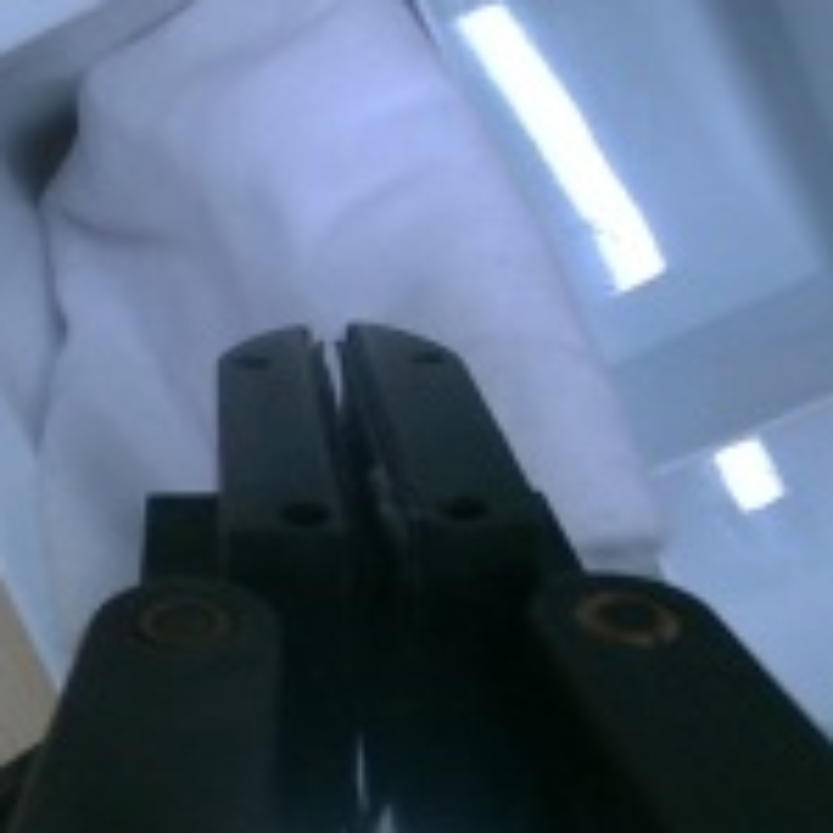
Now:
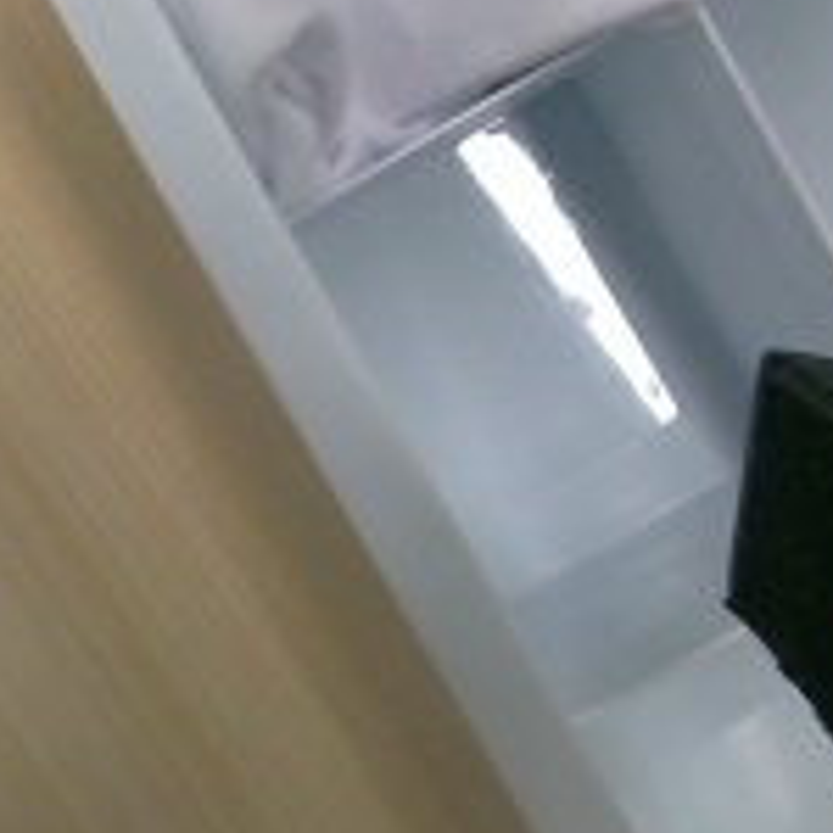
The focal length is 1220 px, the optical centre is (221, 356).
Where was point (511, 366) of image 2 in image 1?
hidden
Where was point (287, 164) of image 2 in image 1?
hidden
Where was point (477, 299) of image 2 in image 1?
hidden
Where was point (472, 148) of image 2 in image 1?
hidden
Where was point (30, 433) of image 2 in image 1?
out of view
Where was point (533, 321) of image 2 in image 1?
hidden
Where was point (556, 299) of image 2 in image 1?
hidden
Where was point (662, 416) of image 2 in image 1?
hidden
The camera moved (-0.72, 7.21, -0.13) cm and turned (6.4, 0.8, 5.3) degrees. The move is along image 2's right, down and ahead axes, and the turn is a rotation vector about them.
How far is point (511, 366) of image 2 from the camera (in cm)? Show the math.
Same point in image 1: hidden, so can't triangulate
Depth by eye ~ 20.4 cm
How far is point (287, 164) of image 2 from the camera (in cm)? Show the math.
Same point in image 1: hidden, so can't triangulate
Depth by eye ~ 14.1 cm
